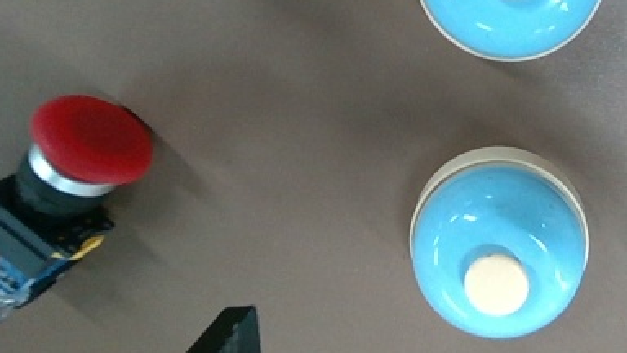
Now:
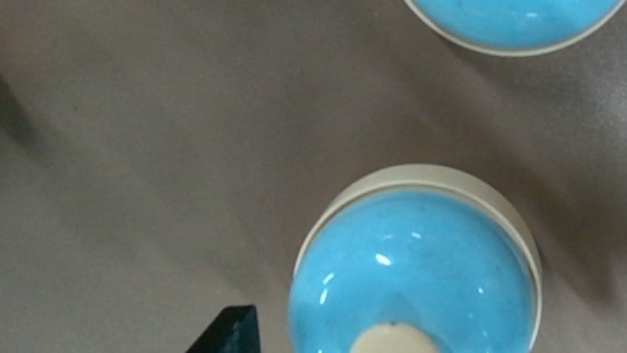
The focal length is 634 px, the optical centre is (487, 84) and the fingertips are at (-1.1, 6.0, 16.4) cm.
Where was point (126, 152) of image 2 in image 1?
[270, 185]
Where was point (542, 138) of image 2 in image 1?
[562, 109]
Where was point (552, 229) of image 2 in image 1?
[584, 173]
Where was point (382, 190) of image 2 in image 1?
[459, 171]
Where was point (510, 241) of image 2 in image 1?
[555, 187]
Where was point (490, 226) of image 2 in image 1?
[538, 179]
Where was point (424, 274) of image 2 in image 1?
[501, 220]
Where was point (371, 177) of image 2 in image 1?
[448, 164]
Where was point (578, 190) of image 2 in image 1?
[596, 141]
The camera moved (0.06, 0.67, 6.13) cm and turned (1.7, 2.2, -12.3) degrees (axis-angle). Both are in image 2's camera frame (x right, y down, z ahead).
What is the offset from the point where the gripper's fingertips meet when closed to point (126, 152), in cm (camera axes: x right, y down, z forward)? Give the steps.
Same point in image 1: (270, 185)
Lens distortion: small
With the camera's turn undone = (270, 185) rotated by (-1.7, -2.2, 12.3) degrees = (223, 154)
Disparity in x = 223 − 126 = 97 px
Pixels from centre = 223 − 487 = -264 px
Depth = (focal length × move right − pixels from centre × move ahead) ÷ disparity = (634 × 0.06 − (-264) × 6.13) ÷ 97 = (38.04 − (-1618.32)) ÷ 97 = 1656.36 ÷ 97 = 17.1 cm
Right of the camera = (x − centre x) × depth ÷ focal length = (126 − 487) × 17.1 ÷ 634 = -9.7 cm
Down from the camera = (y − centre y) × depth ÷ focal length = (152 − 84) × 17.1 ÷ 634 = 1.8 cm
From the fingertips = (right, down, depth) − fingertips = (-9.7, 1.8, 17.1) − (-1.1, 6.0, 16.4) = (-8.6, -4.2, 0.7) cm
Would closing now pinch that exact spot? no
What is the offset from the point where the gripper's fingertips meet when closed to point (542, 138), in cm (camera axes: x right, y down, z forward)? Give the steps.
Same point in image 1: (562, 109)
Lens distortion: small
With the camera's turn undone = (562, 109) rotated by (-1.7, -2.2, 12.3) degrees = (529, 140)
Disparity in x = 529 − 542 = -13 px
Pixels from centre = 529 − 487 = 42 px
Depth = (focal length × move right − pixels from centre × move ahead) ÷ disparity = (634 × 0.06 − 42 × 6.13) ÷ (-13) = (38.04 − 257.46) ÷ (-13) = -219.42 ÷ (-13) = 16.9 cm
Right of the camera = (x − centre x) × depth ÷ focal length = (542 − 487) × 16.9 ÷ 634 = 1.5 cm
Down from the camera = (y − centre y) × depth ÷ focal length = (138 − 84) × 16.9 ÷ 634 = 1.4 cm
From the fingertips = (right, down, depth) − fingertips = (1.5, 1.4, 16.9) − (-1.1, 6.0, 16.4) = (2.6, -4.6, 0.5) cm
Would closing now pinch that exact spot? no
